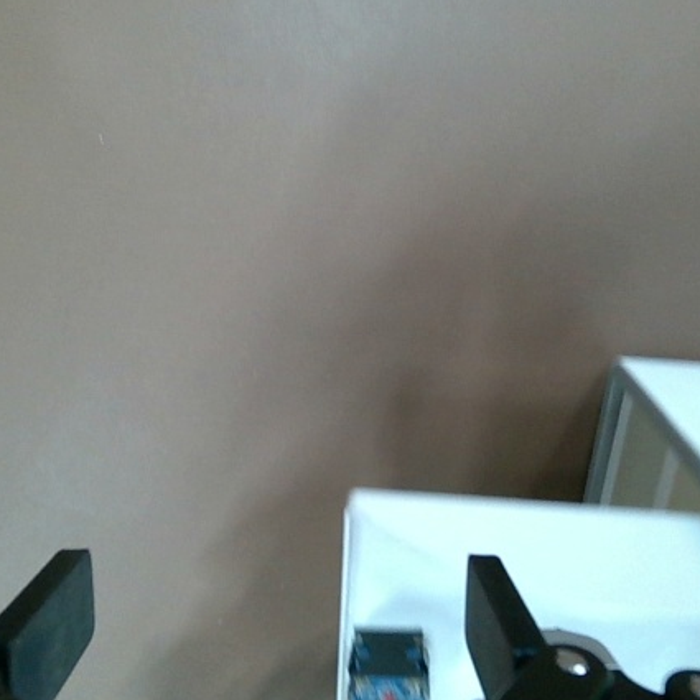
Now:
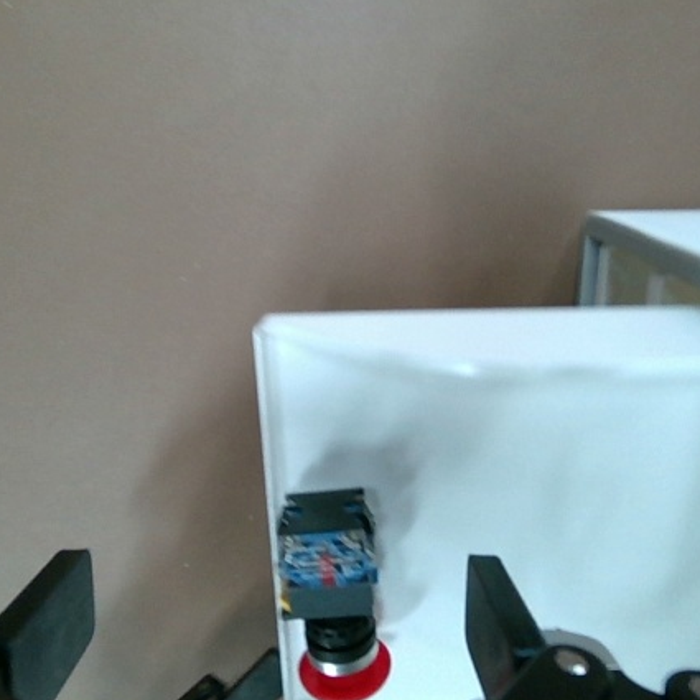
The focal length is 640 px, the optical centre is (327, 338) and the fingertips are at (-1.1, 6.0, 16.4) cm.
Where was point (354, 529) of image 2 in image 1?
[415, 676]
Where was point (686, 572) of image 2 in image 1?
out of view
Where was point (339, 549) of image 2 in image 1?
[401, 691]
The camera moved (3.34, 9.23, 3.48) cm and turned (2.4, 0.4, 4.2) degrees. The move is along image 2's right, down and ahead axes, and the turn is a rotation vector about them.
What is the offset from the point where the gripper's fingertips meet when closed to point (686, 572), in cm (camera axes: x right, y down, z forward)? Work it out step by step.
In image 1: out of view, so can't triangulate
Depth ≈ 21.3 cm
Right of the camera ≈ 12.1 cm
Down from the camera ≈ 7.9 cm
From the fingertips = (right, down, depth) - fingertips = (12.1, 7.9, 21.3) - (-1.1, 6.0, 16.4) = (13.2, 1.9, 4.9) cm
If I closed now, would that point be between the fingertips? no
